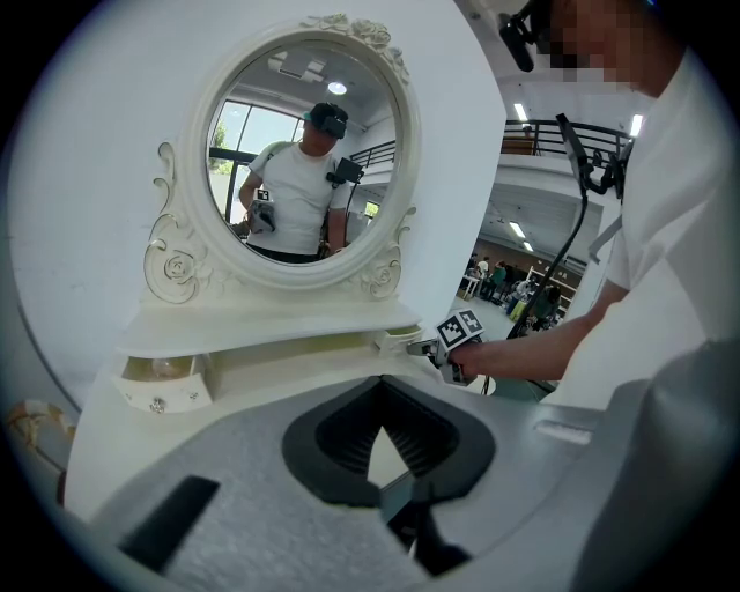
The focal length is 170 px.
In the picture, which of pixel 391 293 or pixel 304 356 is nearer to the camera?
pixel 304 356

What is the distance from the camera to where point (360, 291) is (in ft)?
1.71

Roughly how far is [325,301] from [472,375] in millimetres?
402

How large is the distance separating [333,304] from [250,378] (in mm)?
274

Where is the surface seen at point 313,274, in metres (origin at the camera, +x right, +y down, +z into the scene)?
(-0.142, -0.048, 0.399)

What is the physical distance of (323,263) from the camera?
420 mm

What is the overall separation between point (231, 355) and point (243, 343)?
10.5cm

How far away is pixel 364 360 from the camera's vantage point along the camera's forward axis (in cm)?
44.6

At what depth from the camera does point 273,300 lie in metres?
0.38

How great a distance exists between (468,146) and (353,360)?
92.8 centimetres

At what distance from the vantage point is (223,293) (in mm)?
306

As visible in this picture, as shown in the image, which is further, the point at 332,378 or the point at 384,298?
the point at 384,298

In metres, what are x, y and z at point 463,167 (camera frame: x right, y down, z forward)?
(0.369, -0.530, 0.581)

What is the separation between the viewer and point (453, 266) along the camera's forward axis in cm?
85.3

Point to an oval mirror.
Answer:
(302, 161)

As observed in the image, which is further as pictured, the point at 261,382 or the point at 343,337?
the point at 343,337

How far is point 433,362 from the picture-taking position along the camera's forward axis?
40.5 cm

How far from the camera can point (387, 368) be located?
44.0 centimetres
